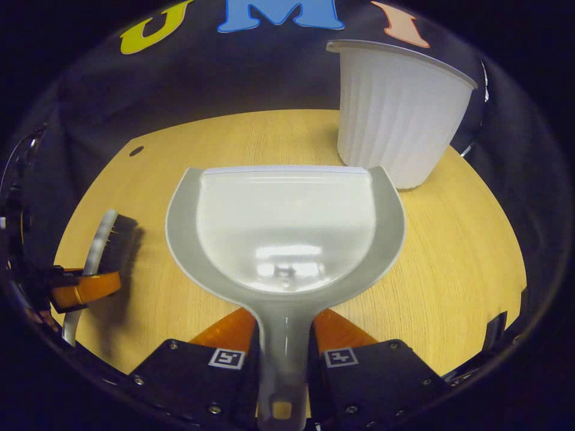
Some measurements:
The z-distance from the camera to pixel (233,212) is 176 millimeters.
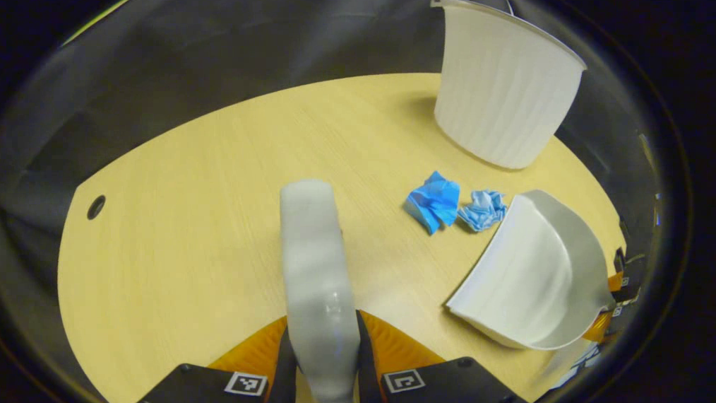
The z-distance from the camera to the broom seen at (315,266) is 110 millimeters.
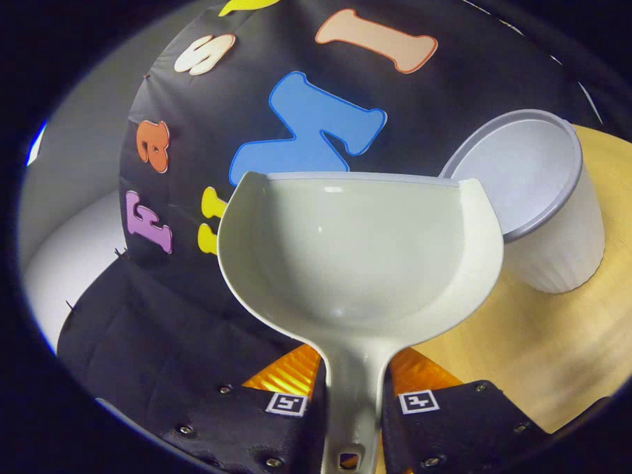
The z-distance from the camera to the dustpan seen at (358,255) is 156 millimeters.
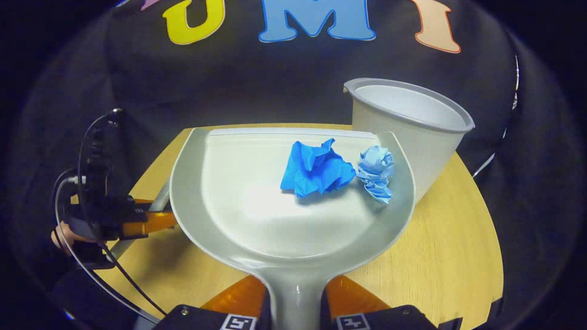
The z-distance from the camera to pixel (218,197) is 161 millimeters.
